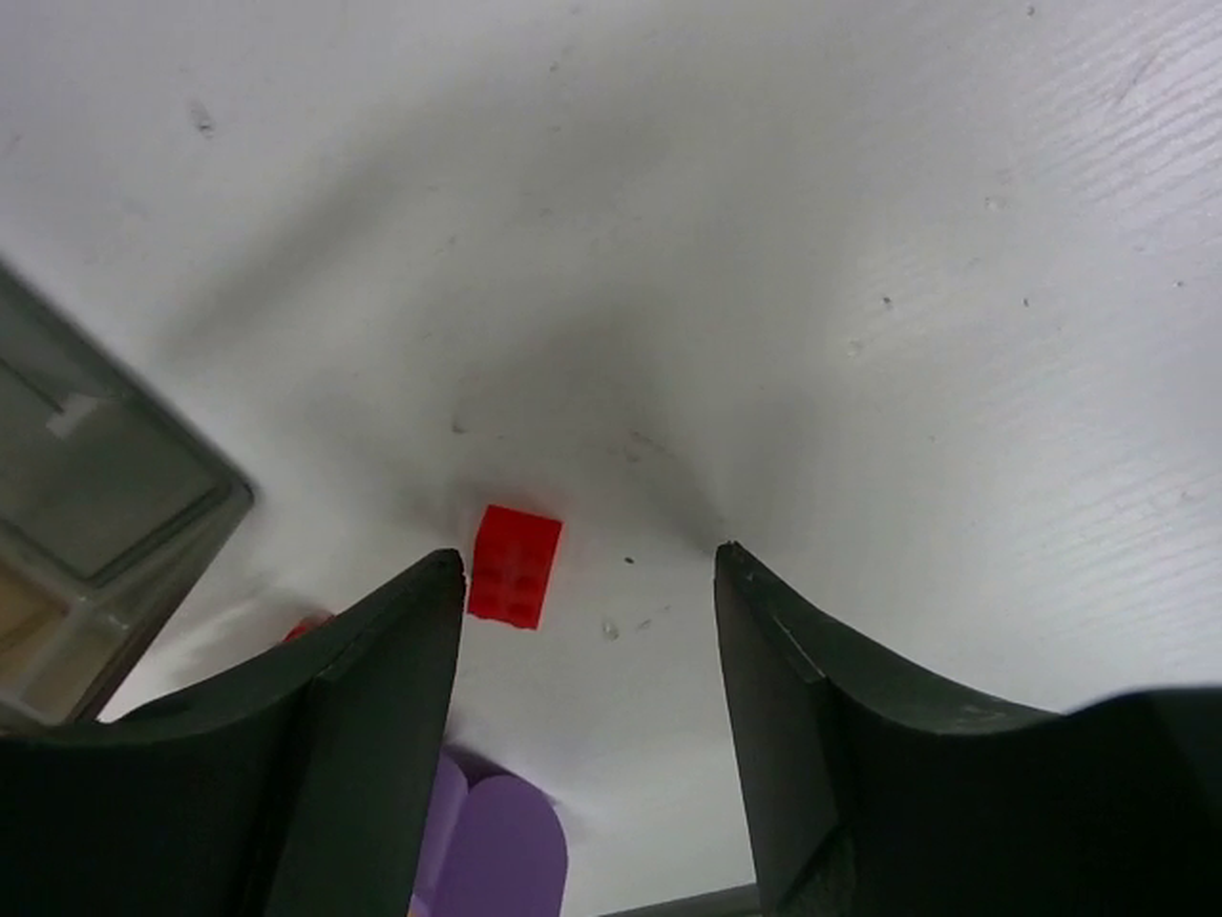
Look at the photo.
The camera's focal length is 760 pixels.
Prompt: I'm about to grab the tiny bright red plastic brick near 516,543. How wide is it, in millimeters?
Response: 16 millimeters.

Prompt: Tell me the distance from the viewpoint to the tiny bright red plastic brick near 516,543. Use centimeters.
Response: 15.5 centimeters.

